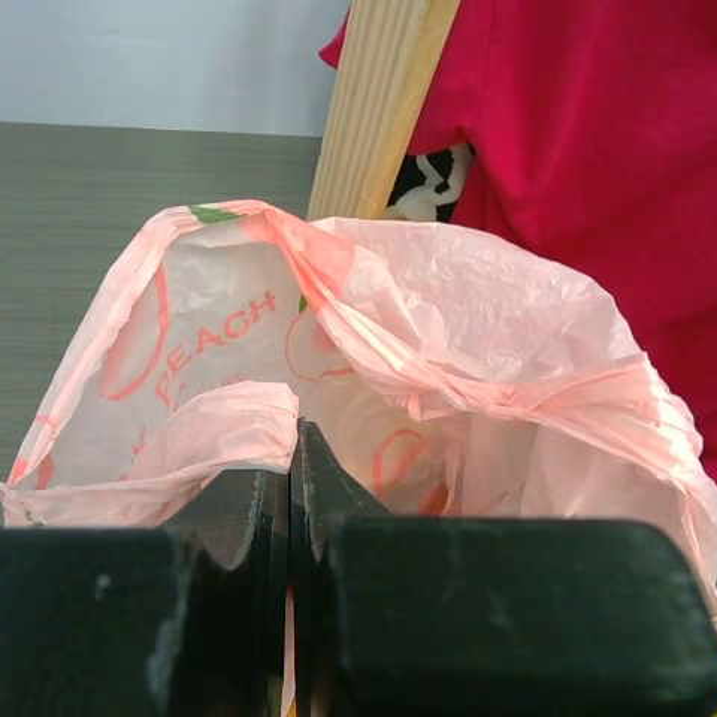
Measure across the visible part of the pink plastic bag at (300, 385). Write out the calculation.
Real size ≈ 22.0 cm
Edge pixels: (68, 352), (699, 443)
Size in pixels = sqrt((699 - 68)^2 + (443 - 352)^2) = 638 px
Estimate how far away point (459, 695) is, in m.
0.03
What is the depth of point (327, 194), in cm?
32.4
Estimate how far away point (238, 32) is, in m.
0.59
